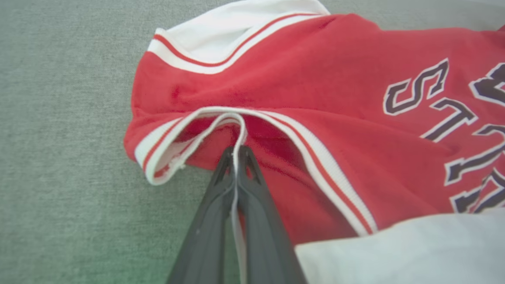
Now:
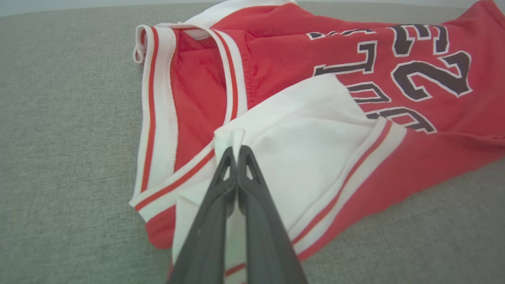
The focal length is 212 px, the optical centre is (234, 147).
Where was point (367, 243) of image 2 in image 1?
out of view
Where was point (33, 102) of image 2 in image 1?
out of view
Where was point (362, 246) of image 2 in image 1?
out of view
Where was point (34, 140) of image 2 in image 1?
out of view
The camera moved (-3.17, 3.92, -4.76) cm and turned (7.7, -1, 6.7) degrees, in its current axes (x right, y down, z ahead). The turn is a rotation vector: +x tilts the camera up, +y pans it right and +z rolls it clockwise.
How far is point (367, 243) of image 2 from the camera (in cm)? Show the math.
Match in image 1: out of view, so can't triangulate
Depth ≈ 12.0 cm
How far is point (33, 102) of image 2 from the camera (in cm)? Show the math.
Match in image 1: out of view, so can't triangulate
Depth ≈ 15.5 cm
